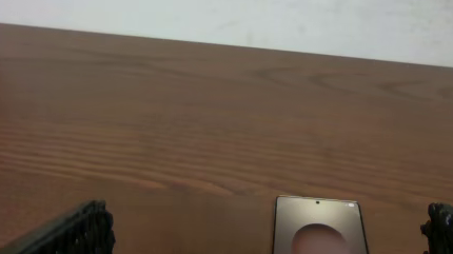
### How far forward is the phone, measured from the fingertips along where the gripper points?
4.7 inches.

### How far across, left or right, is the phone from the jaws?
Right 1.4 inches.

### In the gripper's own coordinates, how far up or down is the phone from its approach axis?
Down 6.0 inches.

